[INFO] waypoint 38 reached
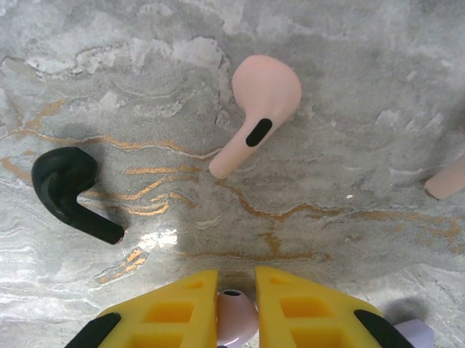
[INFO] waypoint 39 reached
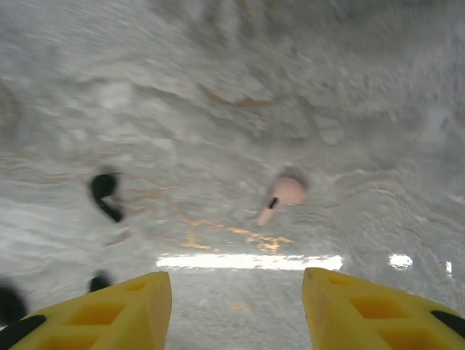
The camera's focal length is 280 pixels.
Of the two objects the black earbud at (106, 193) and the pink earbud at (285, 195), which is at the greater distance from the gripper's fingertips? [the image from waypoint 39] the black earbud
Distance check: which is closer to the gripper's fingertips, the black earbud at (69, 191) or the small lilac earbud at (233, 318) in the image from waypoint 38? the small lilac earbud
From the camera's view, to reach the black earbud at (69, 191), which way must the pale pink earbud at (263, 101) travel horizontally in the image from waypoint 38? left
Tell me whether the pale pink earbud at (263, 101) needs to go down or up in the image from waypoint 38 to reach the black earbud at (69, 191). down
